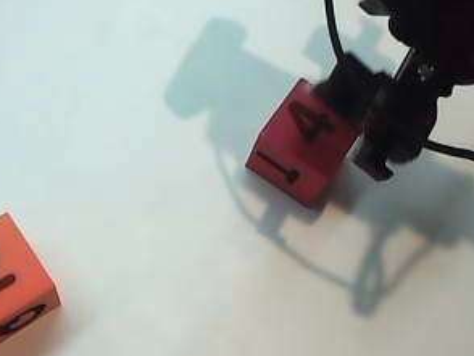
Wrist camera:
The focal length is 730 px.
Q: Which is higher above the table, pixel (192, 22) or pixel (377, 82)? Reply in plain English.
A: Pixel (377, 82) is higher.
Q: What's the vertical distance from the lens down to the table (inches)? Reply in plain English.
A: The camera is at 17.6 inches.
